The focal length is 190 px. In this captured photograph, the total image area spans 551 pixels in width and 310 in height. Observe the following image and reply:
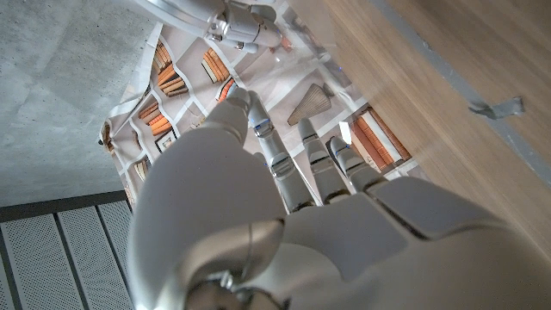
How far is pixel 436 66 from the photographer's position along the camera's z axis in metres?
0.195

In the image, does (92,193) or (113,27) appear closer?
(113,27)

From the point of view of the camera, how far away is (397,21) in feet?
0.674

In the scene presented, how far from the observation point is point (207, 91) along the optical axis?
0.653 meters

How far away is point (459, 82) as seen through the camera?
0.184 meters

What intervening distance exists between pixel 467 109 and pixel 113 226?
1.782m

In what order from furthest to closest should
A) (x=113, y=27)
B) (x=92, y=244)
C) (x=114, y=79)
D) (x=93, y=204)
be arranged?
1. (x=93, y=204)
2. (x=92, y=244)
3. (x=114, y=79)
4. (x=113, y=27)

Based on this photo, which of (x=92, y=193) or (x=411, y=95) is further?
(x=92, y=193)

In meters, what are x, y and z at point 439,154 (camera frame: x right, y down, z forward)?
(0.269, -0.008, 0.306)

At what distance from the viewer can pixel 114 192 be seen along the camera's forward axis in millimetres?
1461

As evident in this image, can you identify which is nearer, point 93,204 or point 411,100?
point 411,100

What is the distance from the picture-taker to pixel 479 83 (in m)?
0.165

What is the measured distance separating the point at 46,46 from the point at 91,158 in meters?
0.643

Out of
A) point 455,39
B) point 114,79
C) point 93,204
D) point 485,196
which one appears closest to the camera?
point 455,39

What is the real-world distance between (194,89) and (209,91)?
0.234 ft

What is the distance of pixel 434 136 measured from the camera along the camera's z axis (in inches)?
11.23

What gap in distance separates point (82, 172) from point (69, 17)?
2.842ft

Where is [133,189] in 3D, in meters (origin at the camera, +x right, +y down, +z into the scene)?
(-0.565, 0.109, 0.785)

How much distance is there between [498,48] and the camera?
13.6cm

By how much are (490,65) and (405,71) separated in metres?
0.107

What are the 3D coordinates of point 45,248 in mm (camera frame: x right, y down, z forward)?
(-1196, 431, 1016)

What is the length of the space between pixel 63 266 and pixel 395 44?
1634 millimetres

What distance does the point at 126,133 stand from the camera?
32.08 inches
